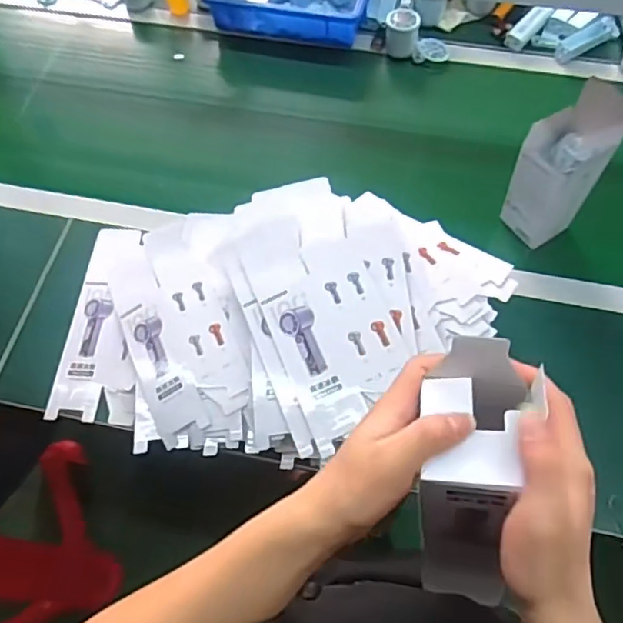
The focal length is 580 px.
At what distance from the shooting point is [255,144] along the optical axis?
1063 millimetres

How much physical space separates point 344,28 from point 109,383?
2.254 feet

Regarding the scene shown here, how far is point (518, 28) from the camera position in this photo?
38.44 inches

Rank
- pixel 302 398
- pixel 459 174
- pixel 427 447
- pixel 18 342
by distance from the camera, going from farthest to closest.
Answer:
pixel 459 174, pixel 18 342, pixel 302 398, pixel 427 447

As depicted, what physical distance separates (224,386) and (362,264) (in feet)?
0.744

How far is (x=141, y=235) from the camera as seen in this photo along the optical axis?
0.876 meters

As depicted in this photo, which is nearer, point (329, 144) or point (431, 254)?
point (431, 254)

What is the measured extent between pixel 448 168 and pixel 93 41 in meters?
0.711

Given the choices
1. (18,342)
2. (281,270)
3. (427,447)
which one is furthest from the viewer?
(18,342)

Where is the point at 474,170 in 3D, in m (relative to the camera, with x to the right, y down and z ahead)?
(0.265, -0.229, 0.943)

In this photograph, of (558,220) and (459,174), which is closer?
(558,220)

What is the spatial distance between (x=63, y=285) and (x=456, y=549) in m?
0.652

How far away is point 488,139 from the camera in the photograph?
92.4 centimetres

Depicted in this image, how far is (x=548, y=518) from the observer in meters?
0.313

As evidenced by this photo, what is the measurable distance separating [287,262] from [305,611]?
398 mm

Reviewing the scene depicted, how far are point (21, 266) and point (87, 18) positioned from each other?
0.487 m

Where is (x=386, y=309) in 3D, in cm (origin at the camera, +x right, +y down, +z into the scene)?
(8.9, -0.2, 68.8)

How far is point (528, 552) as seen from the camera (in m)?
0.322

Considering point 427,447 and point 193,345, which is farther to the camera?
point 193,345

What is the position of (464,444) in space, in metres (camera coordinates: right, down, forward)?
(0.095, 0.083, 0.364)

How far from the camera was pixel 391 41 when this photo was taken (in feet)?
3.217

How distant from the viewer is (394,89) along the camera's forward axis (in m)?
0.996

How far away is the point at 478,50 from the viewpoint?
979 mm
